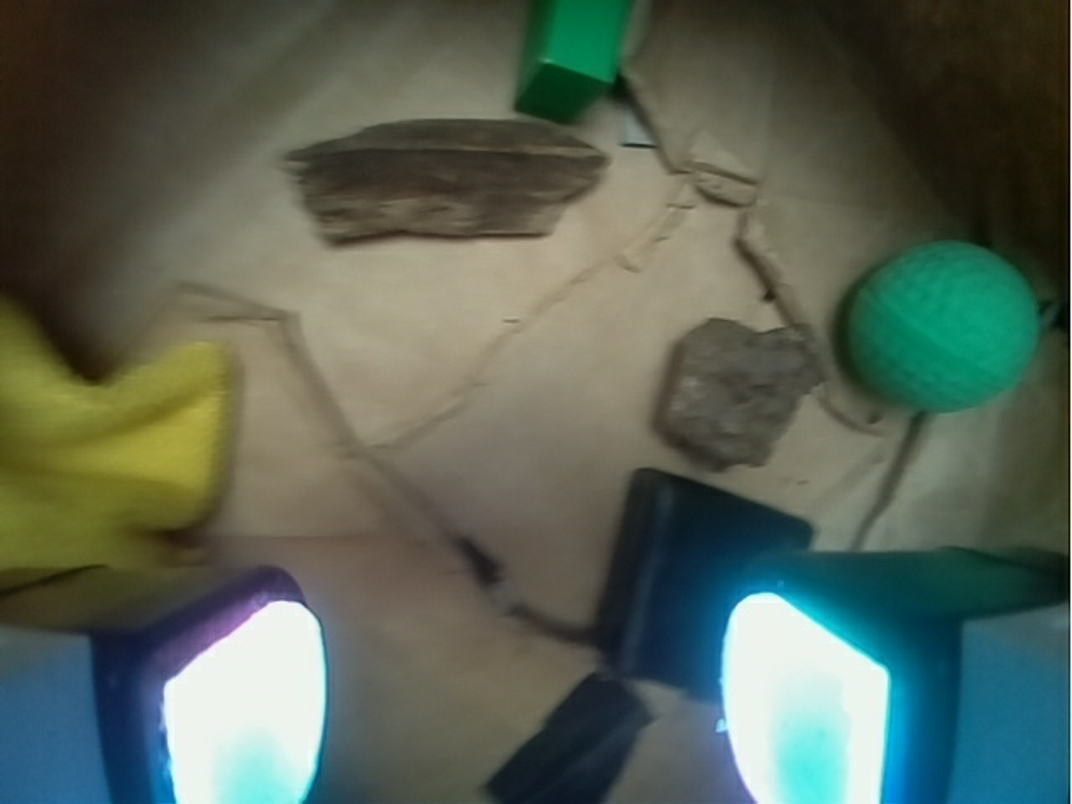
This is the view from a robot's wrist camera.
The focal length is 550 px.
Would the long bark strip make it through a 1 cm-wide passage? No
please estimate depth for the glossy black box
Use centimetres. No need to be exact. 12
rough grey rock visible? Yes
